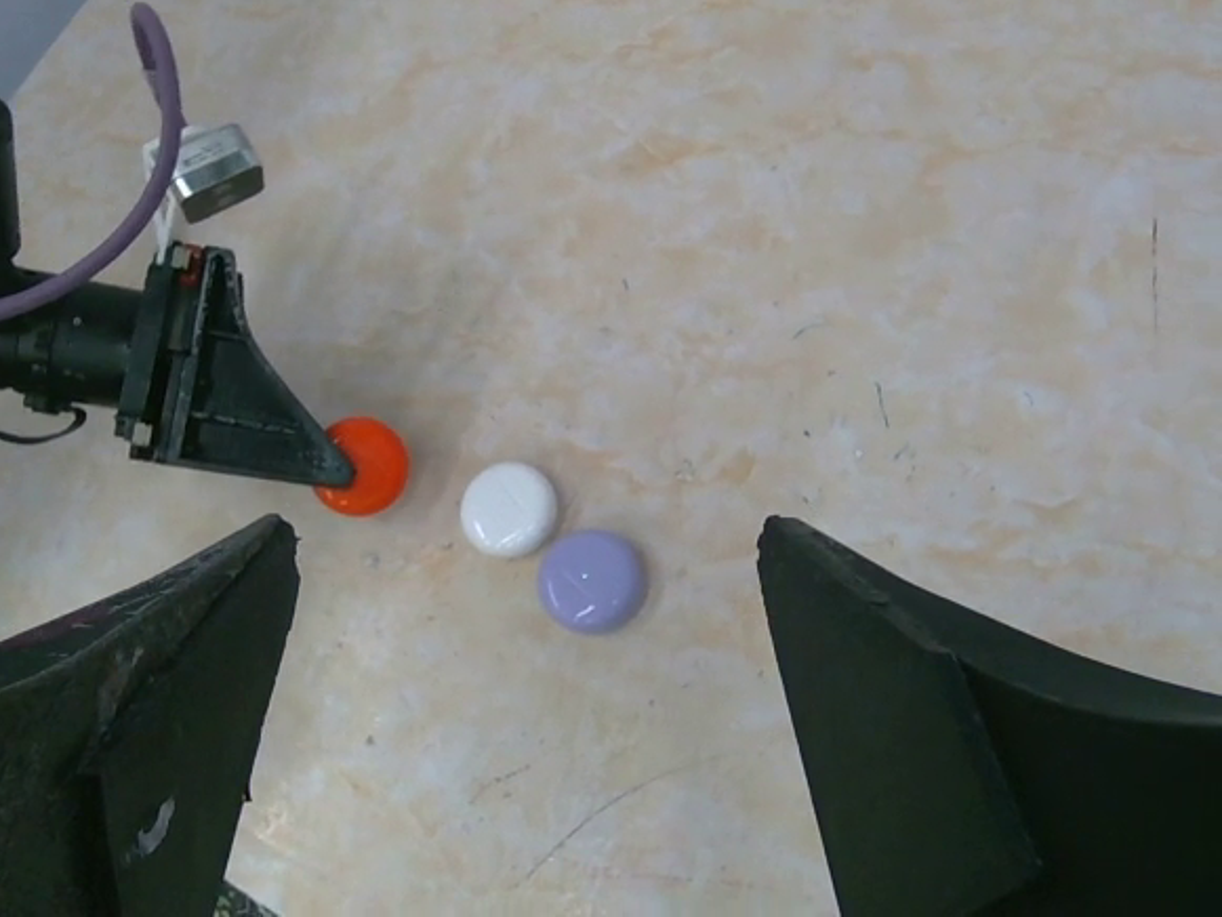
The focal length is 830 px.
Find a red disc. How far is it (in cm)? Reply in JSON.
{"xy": [379, 459], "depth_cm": 40.5}
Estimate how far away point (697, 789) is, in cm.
35.6
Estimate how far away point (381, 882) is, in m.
0.372
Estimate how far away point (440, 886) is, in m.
0.366
